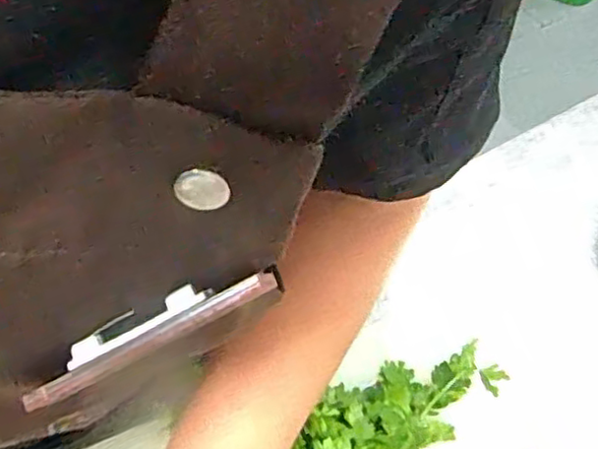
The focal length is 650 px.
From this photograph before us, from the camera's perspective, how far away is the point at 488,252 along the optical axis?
533mm

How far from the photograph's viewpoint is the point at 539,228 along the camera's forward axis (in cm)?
51.6

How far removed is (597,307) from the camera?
19.26 inches

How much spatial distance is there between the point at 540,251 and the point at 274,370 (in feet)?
0.954

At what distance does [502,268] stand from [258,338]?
28.6 centimetres

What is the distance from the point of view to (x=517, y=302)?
52.4 cm

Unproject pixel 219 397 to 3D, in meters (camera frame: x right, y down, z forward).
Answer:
(-0.037, 0.082, 0.320)

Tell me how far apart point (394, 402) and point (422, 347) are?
0.160 m

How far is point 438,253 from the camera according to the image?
559 millimetres

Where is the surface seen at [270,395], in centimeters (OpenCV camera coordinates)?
(-1.2, 8.1, 31.8)

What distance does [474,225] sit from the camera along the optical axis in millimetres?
536

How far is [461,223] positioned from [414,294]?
2.96 inches

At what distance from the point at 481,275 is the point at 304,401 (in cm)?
26.6

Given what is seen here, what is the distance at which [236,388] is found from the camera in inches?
12.48

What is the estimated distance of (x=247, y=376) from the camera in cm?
31.5

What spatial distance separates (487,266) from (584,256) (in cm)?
7.7

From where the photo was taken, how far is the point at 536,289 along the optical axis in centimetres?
51.6

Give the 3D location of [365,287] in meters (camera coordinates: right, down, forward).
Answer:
(0.032, 0.028, 0.303)
